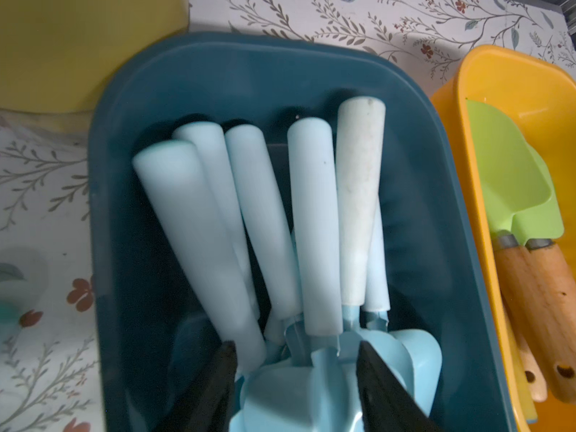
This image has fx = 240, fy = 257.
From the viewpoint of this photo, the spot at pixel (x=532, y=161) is 0.15 m away.
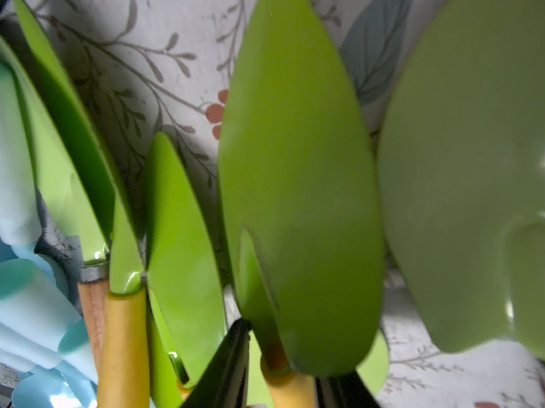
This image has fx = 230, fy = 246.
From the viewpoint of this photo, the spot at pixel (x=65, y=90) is 0.09 m away.
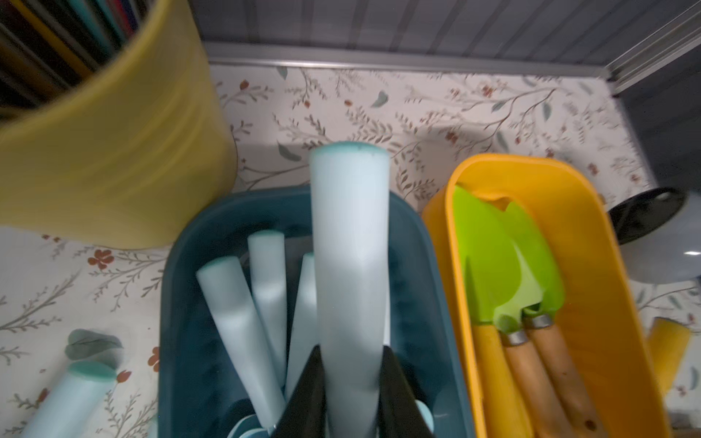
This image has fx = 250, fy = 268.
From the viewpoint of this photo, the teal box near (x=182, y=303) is 0.14 m away.
